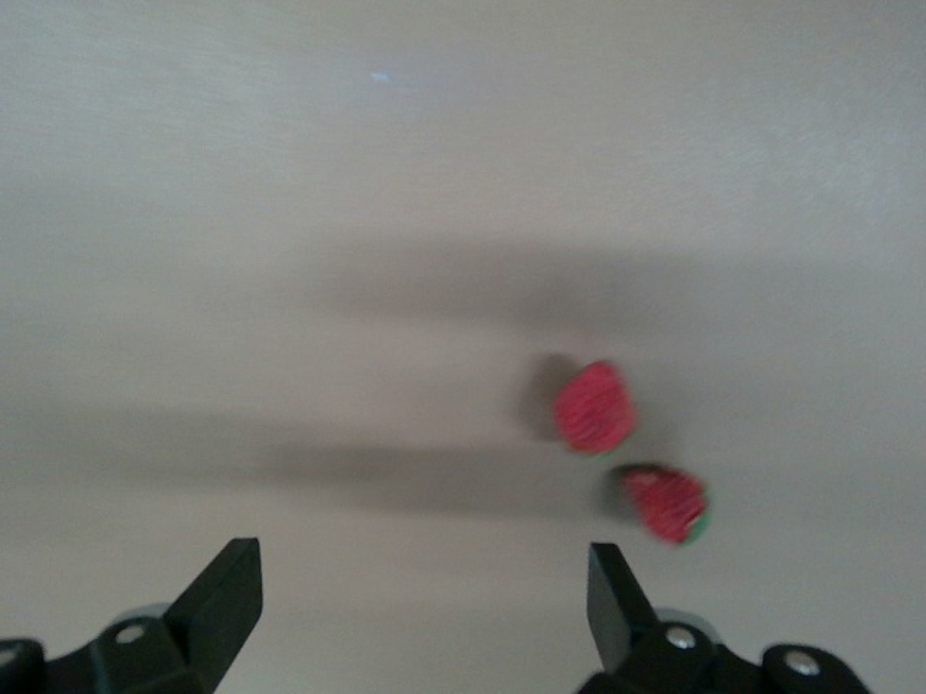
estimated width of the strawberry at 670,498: 31 mm.
